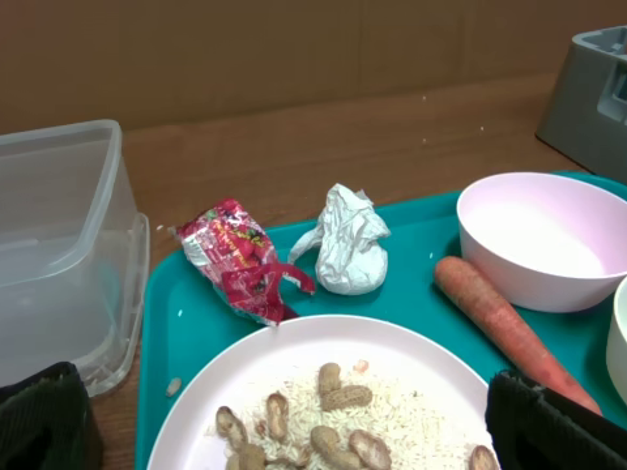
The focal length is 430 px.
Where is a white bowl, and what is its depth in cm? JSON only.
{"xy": [557, 239], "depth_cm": 31.9}
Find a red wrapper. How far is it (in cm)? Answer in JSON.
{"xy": [226, 243], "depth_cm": 32.4}
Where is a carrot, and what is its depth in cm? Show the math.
Pixel: (464, 285)
Edge pixels: (505, 353), (529, 329)
Span in pixels = √((529 - 505)² + (353 - 329)²) = 34 px
Real span ≈ 2.0 cm
Depth = focal length × real span / span in pixels = 430 × 2.0 / 34 = 25.3 cm
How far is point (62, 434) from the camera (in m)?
0.087
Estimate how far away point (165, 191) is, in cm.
45.4
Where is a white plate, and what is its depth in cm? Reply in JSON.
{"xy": [314, 340], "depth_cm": 27.1}
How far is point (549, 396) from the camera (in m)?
0.078
